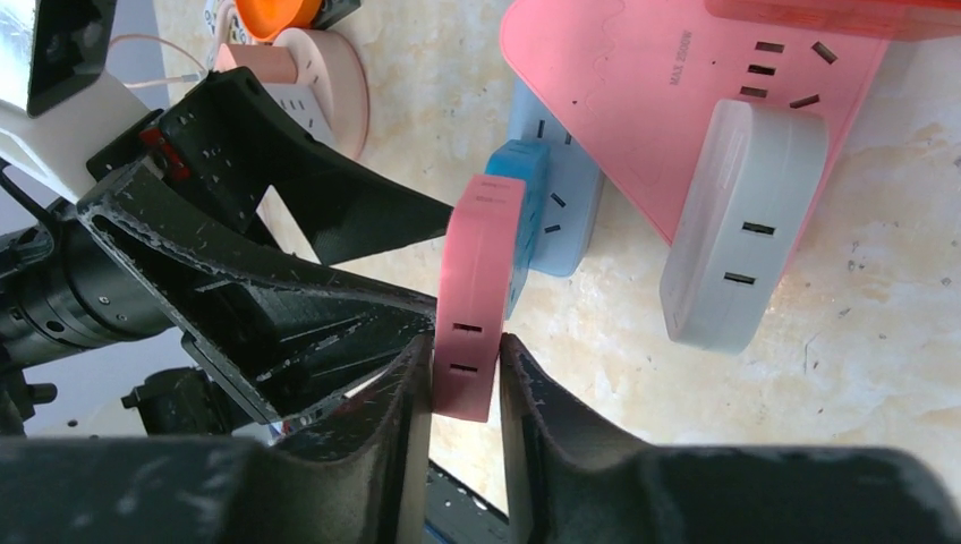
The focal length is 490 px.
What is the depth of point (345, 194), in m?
0.228
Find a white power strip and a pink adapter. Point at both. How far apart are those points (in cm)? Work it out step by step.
White power strip: at (762, 159), depth ≈ 10.7 cm
Pink adapter: at (485, 218), depth ≈ 11.8 cm
Offset across the image ≈ 6.2 cm
Depth offset = 11.8 - 10.7 = 1.1 cm
Total distance = √(offset across the image² + depth offset²) = √(6.2² + 1.1²) = 6.3 cm
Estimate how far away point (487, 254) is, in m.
0.119
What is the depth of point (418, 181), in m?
0.325
